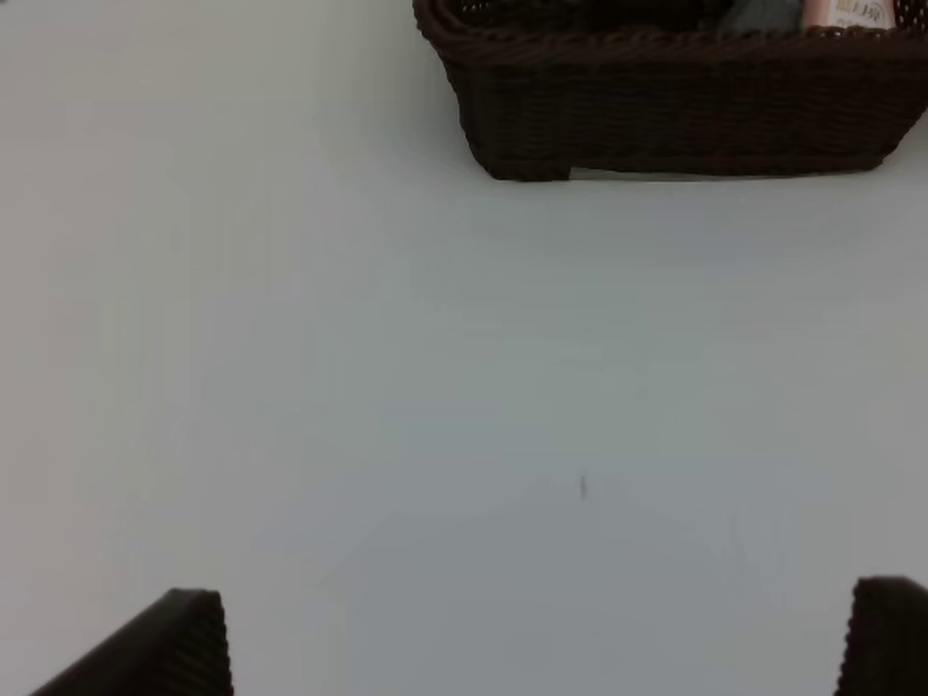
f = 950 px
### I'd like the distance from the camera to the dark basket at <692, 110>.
The dark basket sits about 48.6 cm away.

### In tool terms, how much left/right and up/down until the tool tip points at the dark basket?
Correction is 9.1 cm to the right and 1.2 cm up.

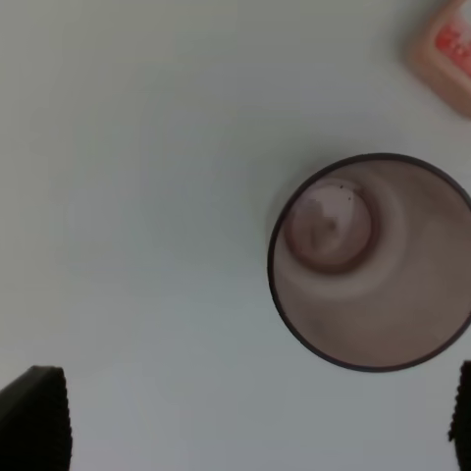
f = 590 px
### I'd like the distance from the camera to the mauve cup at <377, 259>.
The mauve cup at <377, 259> sits about 27.7 cm away.

